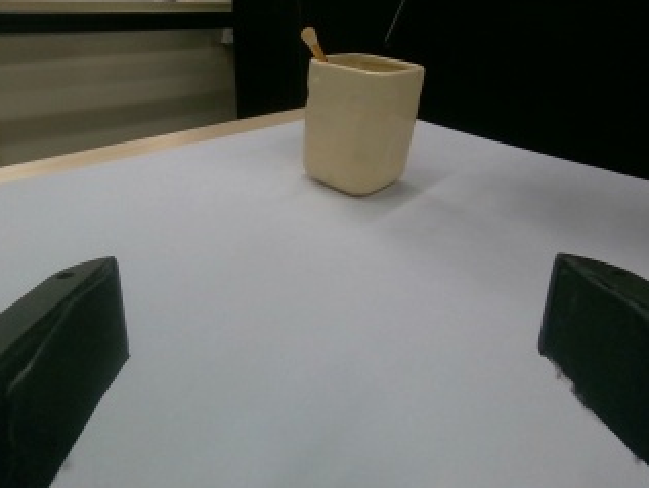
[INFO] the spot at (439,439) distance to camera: 19.8 centimetres.
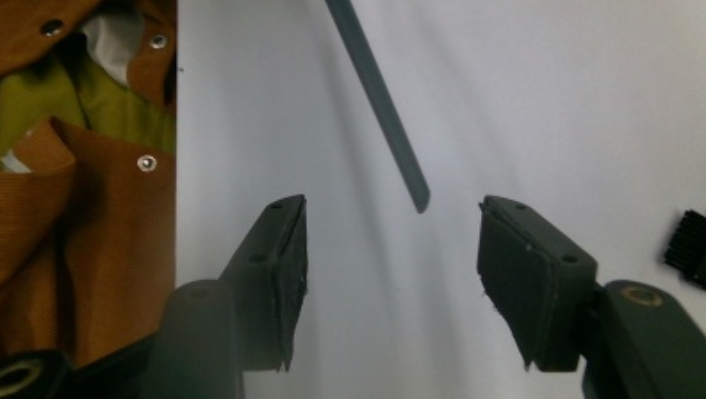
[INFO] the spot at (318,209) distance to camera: 17.5 centimetres.
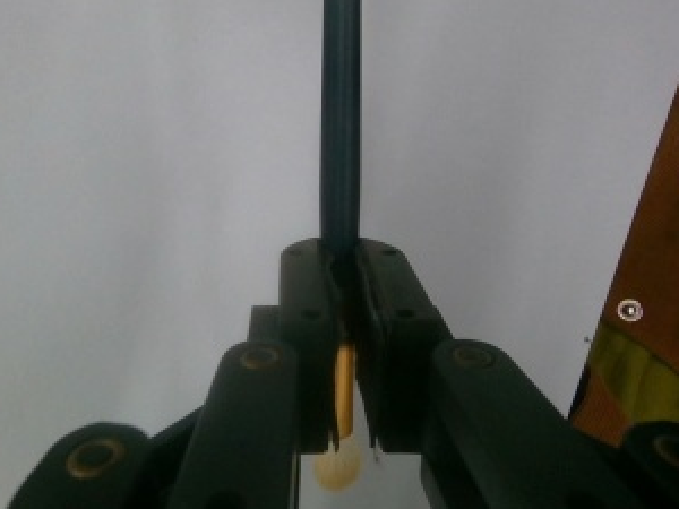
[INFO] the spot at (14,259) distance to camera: 15.5 centimetres.
